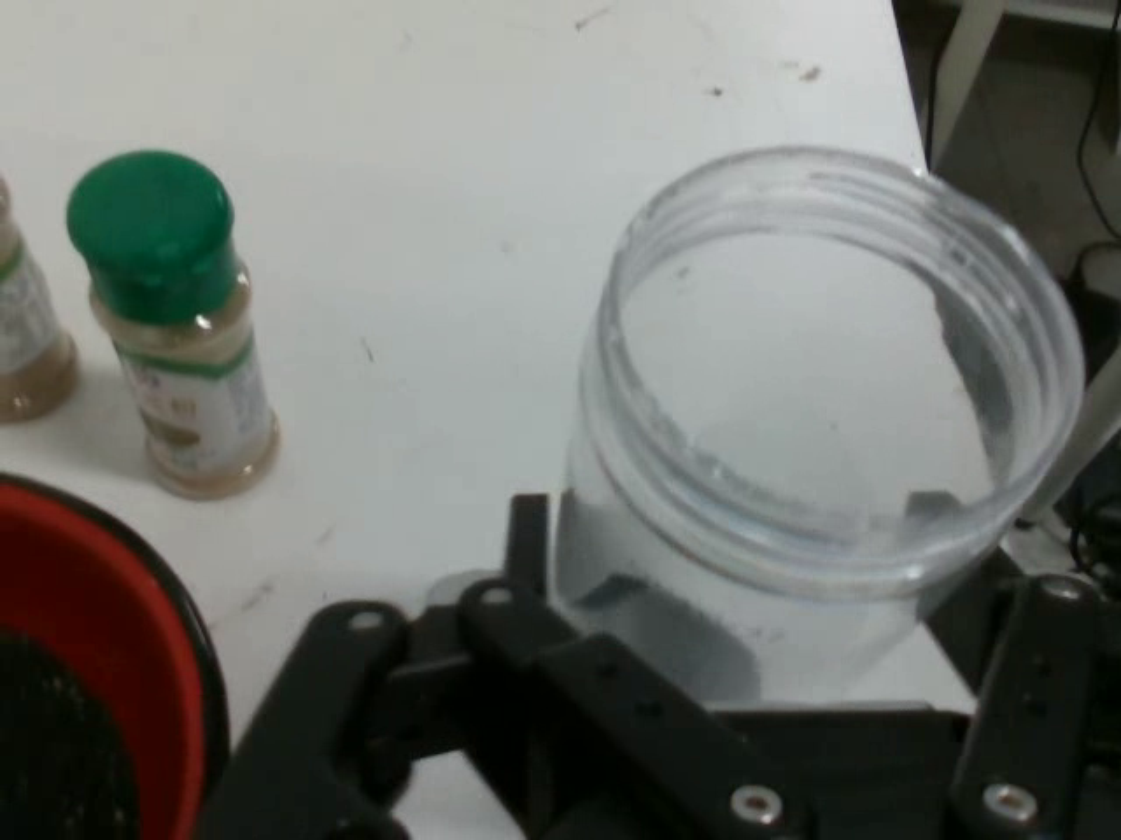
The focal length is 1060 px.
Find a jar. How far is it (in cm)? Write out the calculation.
Position in the image: (149, 214)
Opposite edges: (113, 343), (249, 302)
Size in the image = √((249 − 113)² + (343 − 302)²) = 142 px
True size ≈ 3.4 cm
Distance = focal length × true size / size in the image = 1060 × 3.4 / 142 = 25.4 cm
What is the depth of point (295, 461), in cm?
32.8
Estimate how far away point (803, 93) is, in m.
0.463
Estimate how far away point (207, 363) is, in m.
0.270
